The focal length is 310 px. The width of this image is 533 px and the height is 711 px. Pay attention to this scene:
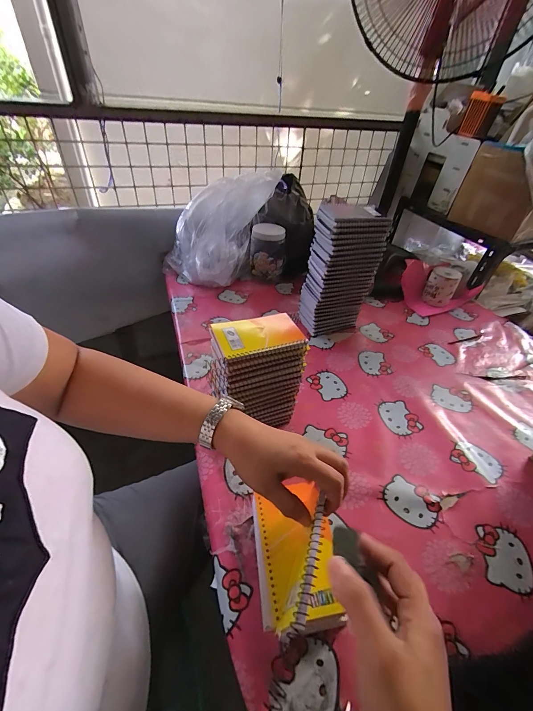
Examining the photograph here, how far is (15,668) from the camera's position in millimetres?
149

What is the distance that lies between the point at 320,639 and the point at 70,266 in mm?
1096

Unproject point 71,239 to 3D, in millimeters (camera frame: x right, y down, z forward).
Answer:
(-595, -354, 944)

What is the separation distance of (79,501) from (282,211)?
877mm

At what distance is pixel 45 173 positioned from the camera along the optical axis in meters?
0.828

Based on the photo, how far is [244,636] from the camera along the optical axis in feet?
1.162

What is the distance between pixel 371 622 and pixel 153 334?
1.020m

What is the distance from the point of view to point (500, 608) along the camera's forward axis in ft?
1.272

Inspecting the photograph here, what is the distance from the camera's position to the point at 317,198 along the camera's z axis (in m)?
1.144

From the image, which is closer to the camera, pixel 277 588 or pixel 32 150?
pixel 277 588

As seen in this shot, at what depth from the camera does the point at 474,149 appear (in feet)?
3.000

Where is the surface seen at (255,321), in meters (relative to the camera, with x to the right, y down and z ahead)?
(-0.018, -0.055, 0.503)

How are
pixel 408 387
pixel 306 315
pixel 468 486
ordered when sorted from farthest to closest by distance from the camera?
pixel 306 315
pixel 408 387
pixel 468 486

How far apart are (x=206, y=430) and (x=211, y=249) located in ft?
2.198

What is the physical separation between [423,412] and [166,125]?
3.202 feet

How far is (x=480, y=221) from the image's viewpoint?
38.02 inches

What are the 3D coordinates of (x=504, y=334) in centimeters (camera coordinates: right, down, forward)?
(63.4, -5.5, 82.5)

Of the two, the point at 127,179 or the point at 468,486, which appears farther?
the point at 127,179

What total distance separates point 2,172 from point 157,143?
40.2 cm

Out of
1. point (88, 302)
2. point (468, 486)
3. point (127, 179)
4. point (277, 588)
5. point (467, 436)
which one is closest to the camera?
point (277, 588)

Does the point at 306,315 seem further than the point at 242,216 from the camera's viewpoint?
No

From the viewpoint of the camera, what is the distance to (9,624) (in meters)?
0.157

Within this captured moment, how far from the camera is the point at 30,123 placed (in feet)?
2.478
